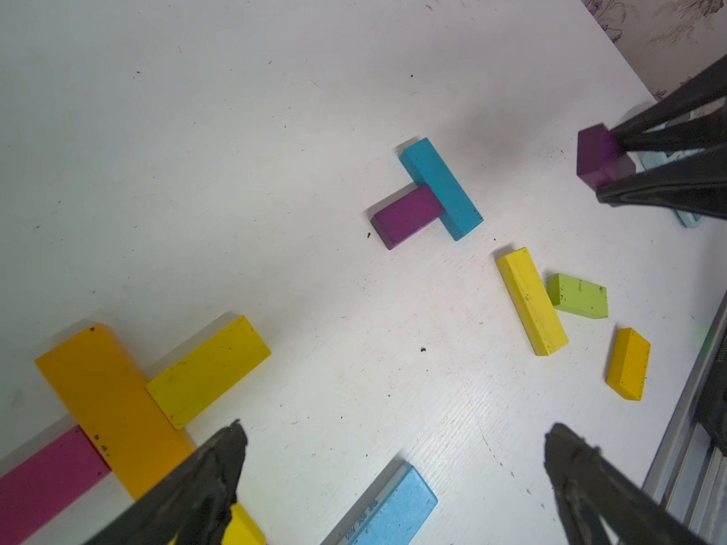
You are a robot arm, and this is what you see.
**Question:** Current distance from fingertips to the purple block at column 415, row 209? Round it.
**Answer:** It's 0.19 m.

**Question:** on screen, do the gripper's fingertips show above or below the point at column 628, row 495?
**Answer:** The gripper's fingertips appear above the point at column 628, row 495 in the camera image.

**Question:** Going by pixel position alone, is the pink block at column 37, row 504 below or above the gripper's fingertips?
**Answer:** The pink block at column 37, row 504 appears below the gripper's fingertips in the picture.

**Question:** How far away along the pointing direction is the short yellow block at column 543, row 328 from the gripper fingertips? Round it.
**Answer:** About 0.16 m.

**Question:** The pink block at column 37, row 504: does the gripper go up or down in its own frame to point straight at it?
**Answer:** In the gripper frame, pointing straight at the pink block at column 37, row 504 requires the gripper to move down.

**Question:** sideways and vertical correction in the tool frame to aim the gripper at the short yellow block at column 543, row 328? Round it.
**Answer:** It's 0.13 m to the right and 0.08 m down in the gripper's frame.

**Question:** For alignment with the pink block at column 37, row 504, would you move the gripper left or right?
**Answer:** I'm going with left.

